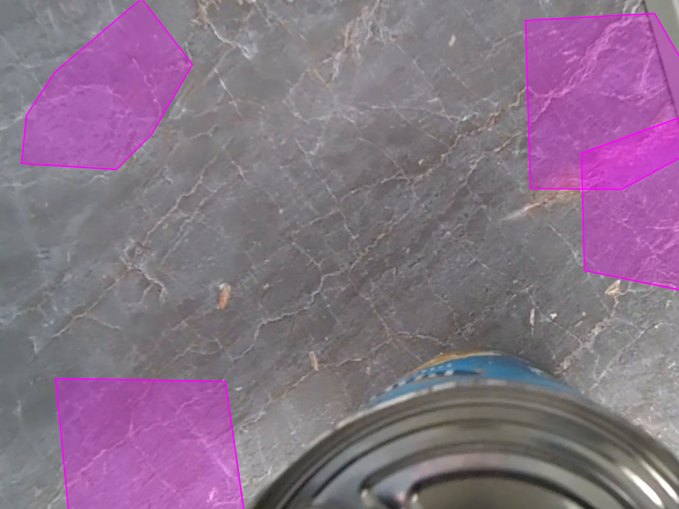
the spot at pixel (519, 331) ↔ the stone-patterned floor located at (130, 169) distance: 15.2 cm
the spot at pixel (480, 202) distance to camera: 18.4 cm
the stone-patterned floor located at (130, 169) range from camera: 21.8 cm
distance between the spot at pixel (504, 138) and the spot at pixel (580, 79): 3.5 cm
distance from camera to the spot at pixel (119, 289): 21.4 cm
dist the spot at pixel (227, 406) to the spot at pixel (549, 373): 11.6 cm
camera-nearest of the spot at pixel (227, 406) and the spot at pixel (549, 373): The spot at pixel (549, 373)
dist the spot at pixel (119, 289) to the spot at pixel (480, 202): 13.3 cm
